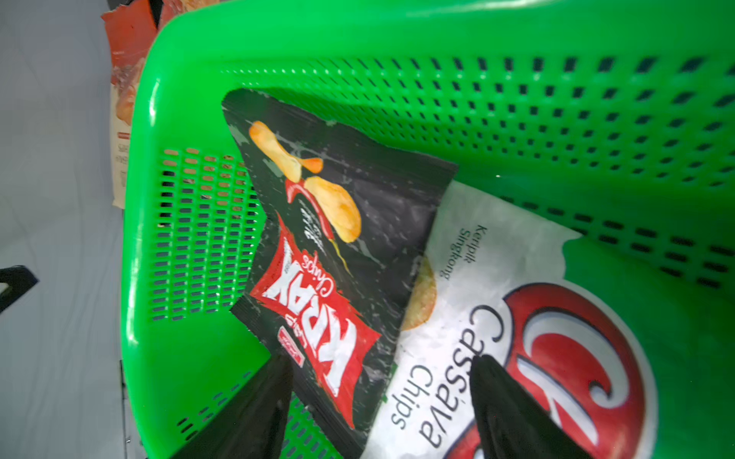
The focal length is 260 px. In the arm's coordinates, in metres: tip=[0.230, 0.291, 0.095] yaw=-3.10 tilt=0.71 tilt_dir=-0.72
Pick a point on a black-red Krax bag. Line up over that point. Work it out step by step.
Black-red Krax bag: pixel (338, 258)
Going straight down, the gripper lands at: (432, 321)
Offset right in the picture ≈ -0.042 m
Offset up in the picture ≈ 0.033 m
Picture right, in the arm's axes = (cos(yaw), sin(yaw)) = (cos(-3.10), sin(-3.10)) = (-0.999, -0.042)
Picture up, in the arm's axes = (-sin(yaw), cos(yaw)) = (0.042, -0.999)
Move = offset right × picture right + offset up × picture up = -0.042 × (-0.999, -0.042) + 0.033 × (0.042, -0.999) = (0.043, -0.031) m
Goal = tip + move = (0.230, 0.291) + (0.043, -0.031) = (0.273, 0.260) m
Distance to move = √(0.043² + (-0.031)²) = 0.053 m
Lined up before the move (within 0.02 m)? 0.053 ≥ 0.02, so no
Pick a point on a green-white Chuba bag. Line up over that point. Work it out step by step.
Green-white Chuba bag: pixel (497, 318)
Going straight down, the gripper lands at: (432, 321)
Offset right in the picture ≈ 0.033 m
Offset up in the picture ≈ 0.008 m
Picture right, in the arm's axes = (cos(yaw), sin(yaw)) = (cos(-3.10), sin(-3.10)) = (-0.999, -0.042)
Picture up, in the arm's axes = (-sin(yaw), cos(yaw)) = (0.042, -0.999)
Move = offset right × picture right + offset up × picture up = 0.033 × (-0.999, -0.042) + 0.008 × (0.042, -0.999) = (-0.033, -0.009) m
Goal = tip + move = (0.230, 0.291) + (-0.033, -0.009) = (0.197, 0.282) m
Distance to move = √((-0.033)² + (-0.009)²) = 0.034 m
Lined up before the move (within 0.02 m)? 0.034 ≥ 0.02, so no
